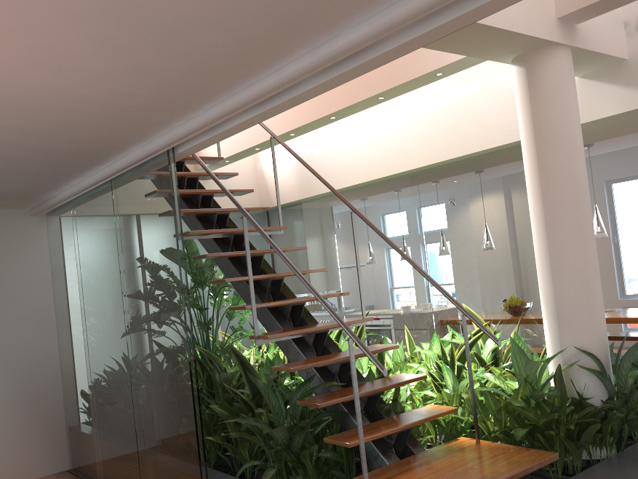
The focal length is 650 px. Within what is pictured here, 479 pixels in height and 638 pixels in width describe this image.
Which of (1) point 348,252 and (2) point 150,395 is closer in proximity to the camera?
(2) point 150,395

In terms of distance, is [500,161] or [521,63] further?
[500,161]

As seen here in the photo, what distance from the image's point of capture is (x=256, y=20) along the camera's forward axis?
2166mm

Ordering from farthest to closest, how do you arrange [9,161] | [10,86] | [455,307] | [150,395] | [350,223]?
1. [350,223]
2. [455,307]
3. [150,395]
4. [9,161]
5. [10,86]

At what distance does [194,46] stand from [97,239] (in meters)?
2.76

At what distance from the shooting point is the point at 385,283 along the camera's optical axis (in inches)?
234

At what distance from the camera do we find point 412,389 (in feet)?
14.0

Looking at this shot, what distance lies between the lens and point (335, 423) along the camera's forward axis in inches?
136

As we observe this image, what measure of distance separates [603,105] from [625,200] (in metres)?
5.37

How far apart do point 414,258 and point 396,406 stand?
2251 mm

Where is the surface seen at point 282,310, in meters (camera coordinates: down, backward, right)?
(0.43, -3.93, -0.22)

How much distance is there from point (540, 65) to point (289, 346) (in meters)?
2.11

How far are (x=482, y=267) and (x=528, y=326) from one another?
0.59m

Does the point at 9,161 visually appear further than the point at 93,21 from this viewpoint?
Yes

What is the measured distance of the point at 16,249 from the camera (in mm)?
5719

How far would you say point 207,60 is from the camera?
2.50m

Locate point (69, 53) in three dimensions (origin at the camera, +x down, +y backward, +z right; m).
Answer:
(-0.65, -2.28, -0.87)

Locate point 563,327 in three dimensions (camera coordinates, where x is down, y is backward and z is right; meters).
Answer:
(0.47, -3.46, 1.32)

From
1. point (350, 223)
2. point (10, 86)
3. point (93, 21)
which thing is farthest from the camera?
point (350, 223)

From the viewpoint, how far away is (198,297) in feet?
19.5

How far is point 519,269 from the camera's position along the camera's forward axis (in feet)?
15.7

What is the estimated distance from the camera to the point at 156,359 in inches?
159

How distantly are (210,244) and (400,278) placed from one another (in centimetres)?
203
